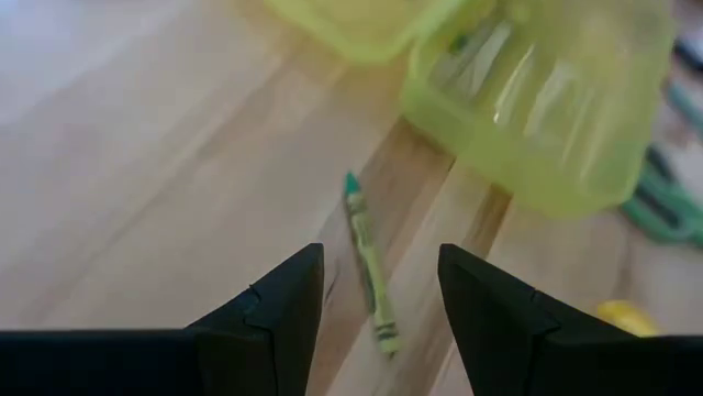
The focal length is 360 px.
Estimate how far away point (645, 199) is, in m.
0.260
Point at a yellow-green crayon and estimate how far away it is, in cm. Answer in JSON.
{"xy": [379, 306], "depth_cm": 17.2}
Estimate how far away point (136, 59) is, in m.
0.173
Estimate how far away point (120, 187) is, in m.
0.153
